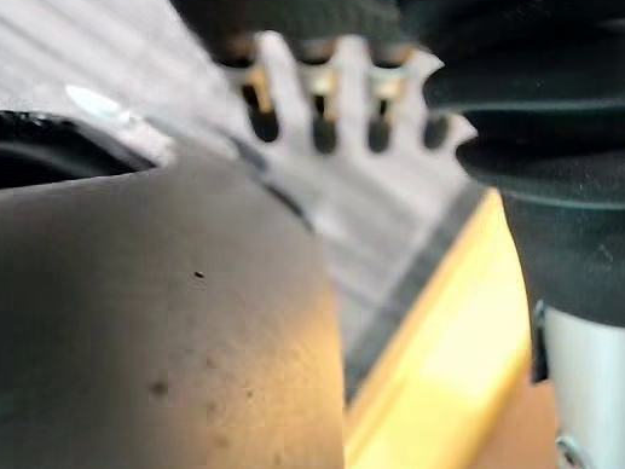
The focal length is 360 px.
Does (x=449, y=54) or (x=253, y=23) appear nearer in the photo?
(x=449, y=54)

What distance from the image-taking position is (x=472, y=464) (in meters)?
0.484

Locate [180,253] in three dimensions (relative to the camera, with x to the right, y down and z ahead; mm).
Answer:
(-30, 4, 86)

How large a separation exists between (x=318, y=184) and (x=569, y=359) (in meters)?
0.514

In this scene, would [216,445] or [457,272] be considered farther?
[457,272]

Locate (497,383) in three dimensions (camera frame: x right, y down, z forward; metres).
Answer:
(0.244, 0.196, 0.471)

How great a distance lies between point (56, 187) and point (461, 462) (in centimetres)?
56.1

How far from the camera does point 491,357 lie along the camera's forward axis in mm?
462

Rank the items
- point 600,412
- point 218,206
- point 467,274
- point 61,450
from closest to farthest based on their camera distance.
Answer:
point 61,450 → point 600,412 → point 218,206 → point 467,274

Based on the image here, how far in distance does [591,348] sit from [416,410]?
441mm

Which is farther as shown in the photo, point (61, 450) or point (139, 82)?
point (139, 82)

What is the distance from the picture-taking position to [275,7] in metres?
0.083

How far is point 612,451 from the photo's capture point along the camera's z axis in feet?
0.262

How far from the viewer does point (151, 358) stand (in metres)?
0.064

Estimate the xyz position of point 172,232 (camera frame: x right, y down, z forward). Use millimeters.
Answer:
(-35, -1, 94)

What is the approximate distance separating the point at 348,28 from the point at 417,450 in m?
0.509

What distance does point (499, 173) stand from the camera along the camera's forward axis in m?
0.059

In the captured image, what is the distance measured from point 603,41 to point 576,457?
9.7cm

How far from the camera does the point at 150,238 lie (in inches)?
3.28

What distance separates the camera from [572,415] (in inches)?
3.10

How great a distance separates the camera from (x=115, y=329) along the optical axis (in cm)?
6.3

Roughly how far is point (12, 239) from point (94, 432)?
4.1 centimetres

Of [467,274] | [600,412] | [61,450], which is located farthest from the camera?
[467,274]
